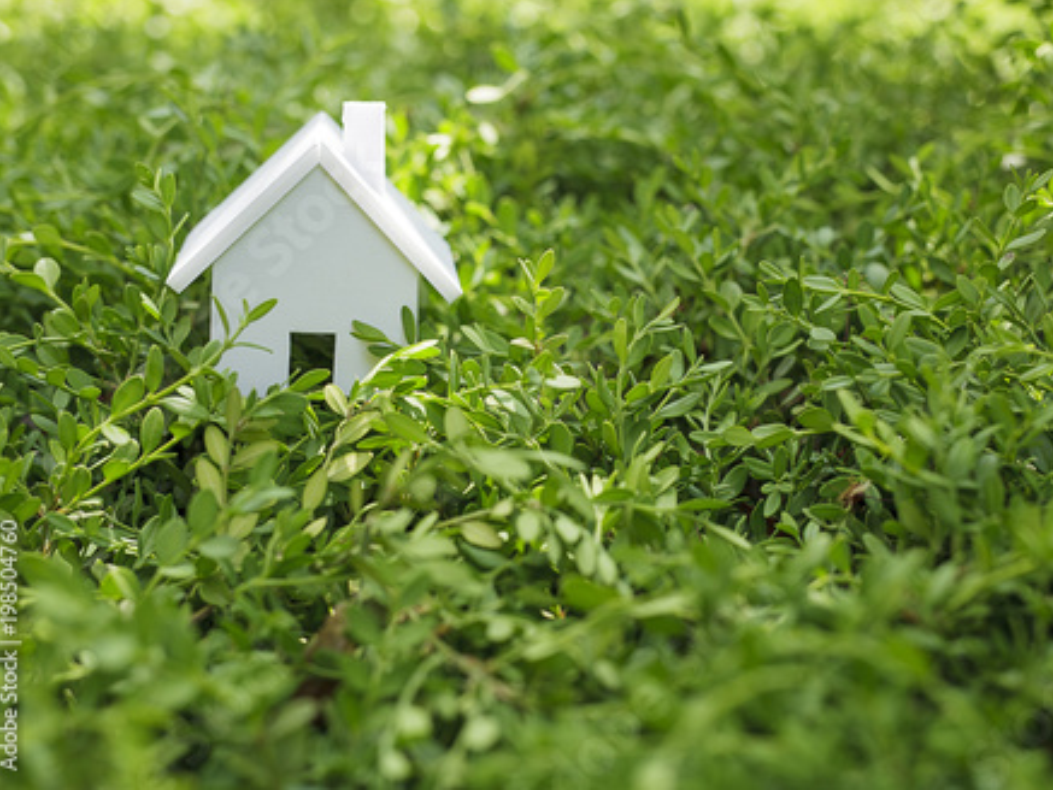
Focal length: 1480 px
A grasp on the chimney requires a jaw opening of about 1.5cm.
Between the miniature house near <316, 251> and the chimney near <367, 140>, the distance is 5.0cm.
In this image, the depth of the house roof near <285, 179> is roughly 53.3cm.
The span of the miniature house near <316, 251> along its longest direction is 11.3cm.
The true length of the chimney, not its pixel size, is 3.4cm.
